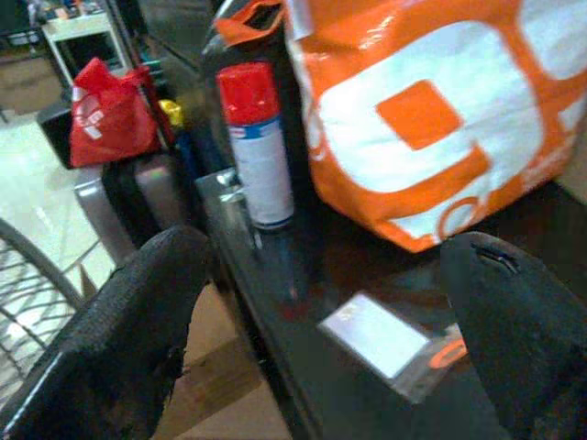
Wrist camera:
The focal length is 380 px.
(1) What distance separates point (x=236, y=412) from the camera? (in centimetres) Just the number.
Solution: 90.7
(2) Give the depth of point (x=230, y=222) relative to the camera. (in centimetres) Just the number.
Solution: 52.4
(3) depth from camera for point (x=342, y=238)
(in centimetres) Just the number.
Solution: 44.8
